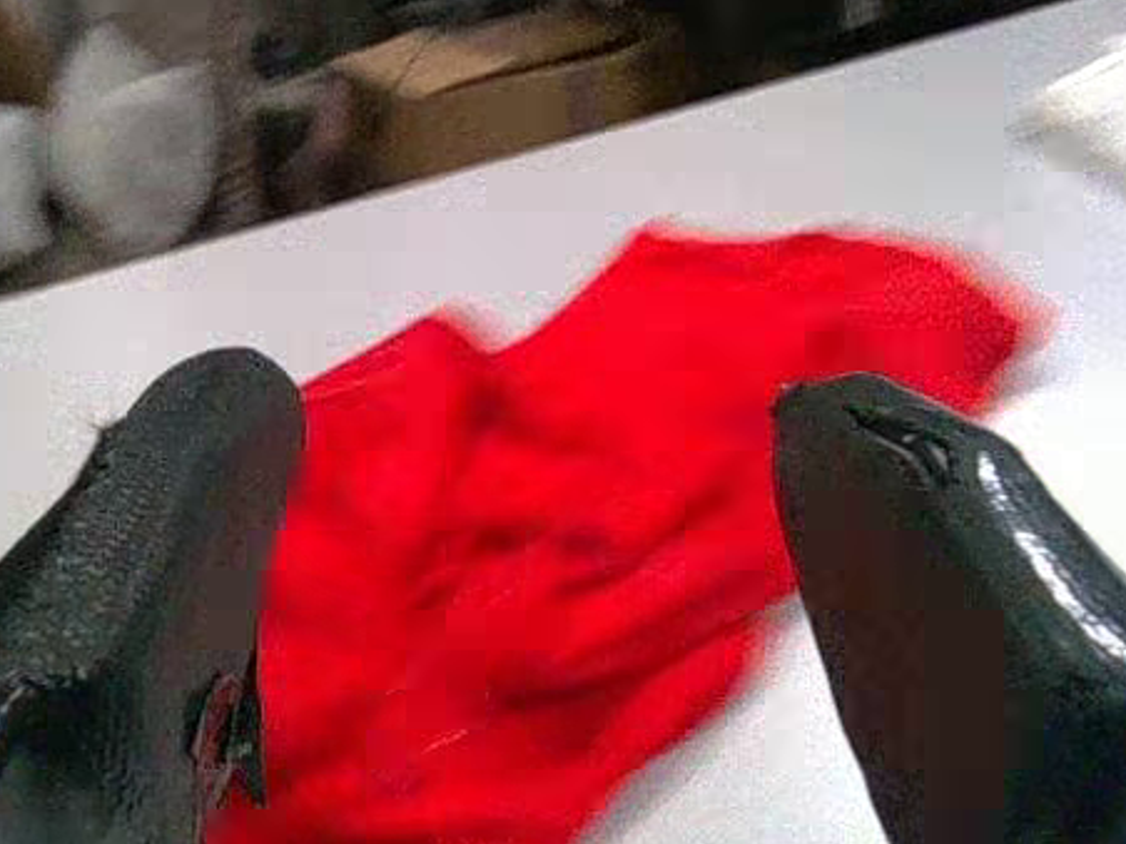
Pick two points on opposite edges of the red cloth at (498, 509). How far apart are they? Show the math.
True size ~ 15.3 cm
Edge pixels: (337, 371), (723, 701)
Apparent size = sqrt((723 - 337)**2 + (701 - 371)**2) = 508 px
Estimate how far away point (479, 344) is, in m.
0.352
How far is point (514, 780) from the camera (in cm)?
21.6
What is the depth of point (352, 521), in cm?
26.7
